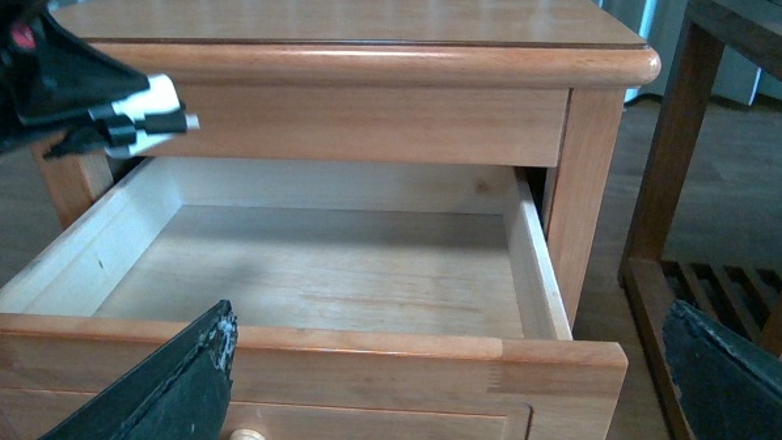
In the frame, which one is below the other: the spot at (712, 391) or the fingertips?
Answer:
The spot at (712, 391).
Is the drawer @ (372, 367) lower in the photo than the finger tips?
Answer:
Yes.
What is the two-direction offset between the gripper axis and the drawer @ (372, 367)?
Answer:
Left by 20 mm, down by 123 mm.
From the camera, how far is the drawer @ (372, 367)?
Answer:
246 mm.
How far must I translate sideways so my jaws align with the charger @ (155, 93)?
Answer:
Left by 124 mm.
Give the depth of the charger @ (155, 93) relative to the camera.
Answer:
246 mm.
